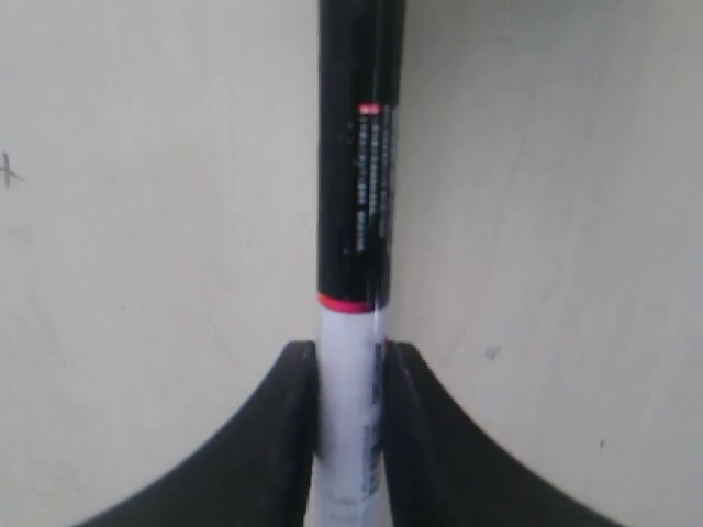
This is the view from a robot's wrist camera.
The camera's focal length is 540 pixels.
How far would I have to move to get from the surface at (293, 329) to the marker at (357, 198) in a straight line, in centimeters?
Approximately 7.5 cm.
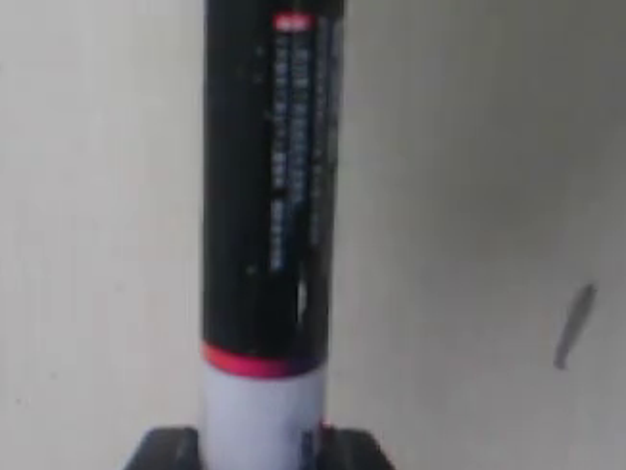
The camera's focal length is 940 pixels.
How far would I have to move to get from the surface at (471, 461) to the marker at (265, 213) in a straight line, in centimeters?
Approximately 7.8 cm.
